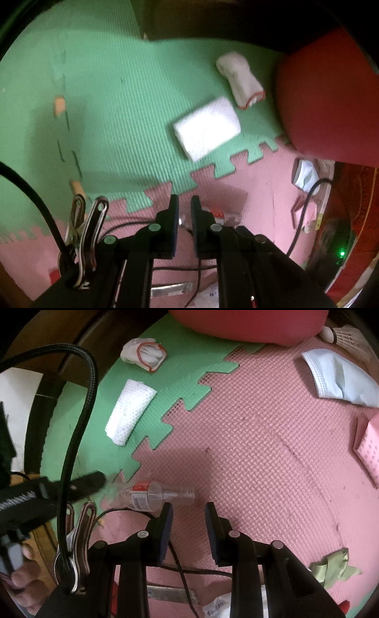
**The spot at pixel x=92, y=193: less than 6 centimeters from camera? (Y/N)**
N

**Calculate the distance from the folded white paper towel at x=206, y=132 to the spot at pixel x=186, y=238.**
approx. 14.1 centimeters

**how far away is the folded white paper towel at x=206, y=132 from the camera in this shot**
approx. 16.1 centimeters

